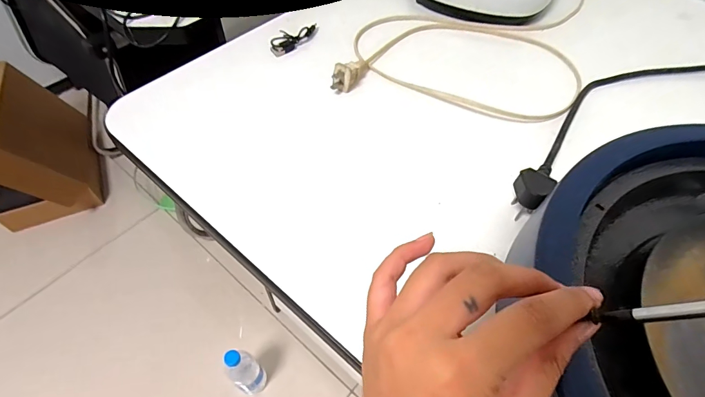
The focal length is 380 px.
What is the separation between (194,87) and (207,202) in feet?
0.48

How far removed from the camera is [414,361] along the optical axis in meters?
0.14

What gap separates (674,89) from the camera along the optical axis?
1.379 feet

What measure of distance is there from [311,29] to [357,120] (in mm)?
152

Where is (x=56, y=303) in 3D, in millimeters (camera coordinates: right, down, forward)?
(-735, 260, 954)

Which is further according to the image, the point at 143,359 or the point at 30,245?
the point at 30,245

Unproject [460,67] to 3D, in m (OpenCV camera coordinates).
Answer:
(0.127, -0.153, 0.451)

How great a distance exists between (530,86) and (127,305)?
3.603 feet

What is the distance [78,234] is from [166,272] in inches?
18.35

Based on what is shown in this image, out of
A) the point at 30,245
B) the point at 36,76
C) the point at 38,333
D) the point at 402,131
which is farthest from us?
the point at 36,76

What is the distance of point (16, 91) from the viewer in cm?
105.7

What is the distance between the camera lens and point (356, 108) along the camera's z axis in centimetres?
40.2

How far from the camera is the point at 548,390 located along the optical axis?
153mm

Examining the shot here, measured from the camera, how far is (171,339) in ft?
3.44

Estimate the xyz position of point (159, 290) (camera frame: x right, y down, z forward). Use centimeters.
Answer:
(-55.5, 26.4, 110.5)

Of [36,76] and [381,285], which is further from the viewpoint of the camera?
[36,76]

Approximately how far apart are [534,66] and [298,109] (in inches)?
11.05

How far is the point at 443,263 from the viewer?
17.8 centimetres

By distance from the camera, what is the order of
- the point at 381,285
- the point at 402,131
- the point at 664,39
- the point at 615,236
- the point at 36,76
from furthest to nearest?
the point at 36,76
the point at 664,39
the point at 402,131
the point at 615,236
the point at 381,285

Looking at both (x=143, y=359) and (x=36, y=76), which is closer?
(x=143, y=359)

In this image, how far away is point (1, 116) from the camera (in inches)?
38.95

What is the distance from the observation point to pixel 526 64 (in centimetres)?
45.4

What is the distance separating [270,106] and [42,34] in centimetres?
87.6
